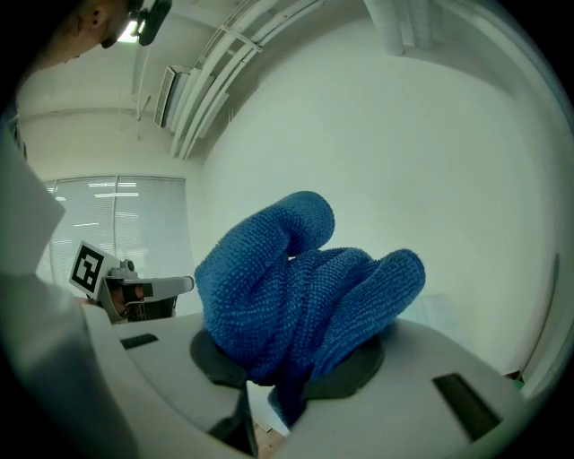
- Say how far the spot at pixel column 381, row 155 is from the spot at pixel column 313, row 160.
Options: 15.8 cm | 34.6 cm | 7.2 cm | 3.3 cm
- 34.6 cm
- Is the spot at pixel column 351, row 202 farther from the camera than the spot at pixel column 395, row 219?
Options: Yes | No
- Yes
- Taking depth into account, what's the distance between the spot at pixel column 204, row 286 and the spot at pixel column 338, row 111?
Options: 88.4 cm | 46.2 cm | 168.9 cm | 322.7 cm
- 88.4 cm
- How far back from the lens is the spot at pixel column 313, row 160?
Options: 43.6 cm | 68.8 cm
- 68.8 cm
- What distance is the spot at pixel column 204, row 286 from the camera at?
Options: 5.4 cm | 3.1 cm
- 5.4 cm
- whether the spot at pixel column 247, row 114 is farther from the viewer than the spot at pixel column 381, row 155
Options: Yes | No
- Yes
